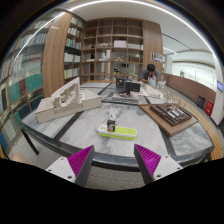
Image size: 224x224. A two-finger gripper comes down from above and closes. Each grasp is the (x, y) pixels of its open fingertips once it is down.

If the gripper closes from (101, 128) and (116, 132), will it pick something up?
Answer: No

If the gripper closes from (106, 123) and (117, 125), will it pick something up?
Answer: Yes

